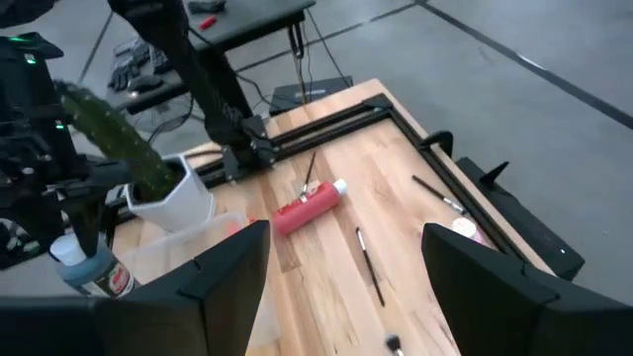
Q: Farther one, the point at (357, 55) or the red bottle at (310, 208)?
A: point at (357, 55)
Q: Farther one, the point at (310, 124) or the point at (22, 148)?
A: point at (310, 124)
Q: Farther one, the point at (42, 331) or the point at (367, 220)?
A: point at (367, 220)
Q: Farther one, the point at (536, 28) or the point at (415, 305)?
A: point at (536, 28)
